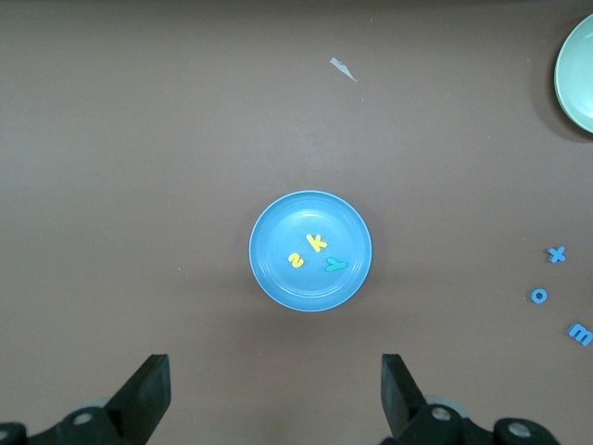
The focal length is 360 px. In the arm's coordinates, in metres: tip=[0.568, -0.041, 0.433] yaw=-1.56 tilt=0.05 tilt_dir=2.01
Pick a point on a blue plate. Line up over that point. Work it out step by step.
Blue plate: pixel (309, 243)
Spot straight below the gripper: (305, 235)
Error right in the image: about 0.008 m
Error up in the image: about -0.012 m
Image right, in the arm's axes = (cos(yaw), sin(yaw)) = (cos(-1.56), sin(-1.56)) = (0.011, -1.000)
Image up, in the arm's axes = (-sin(yaw), cos(yaw)) = (1.000, 0.011)
Move = error right * image right + error up * image up = 0.008 * (0.011, -1.000) + (-0.012) * (1.000, 0.011) = (-0.012, -0.008) m
Target = tip + move = (0.568, -0.041) + (-0.012, -0.008) = (0.556, -0.049) m
Distance to move = sqrt((-0.012)^2 + (-0.008)^2) = 0.014 m
Lined up already (within 0.02 m)? 0.014 < 0.02, so yes
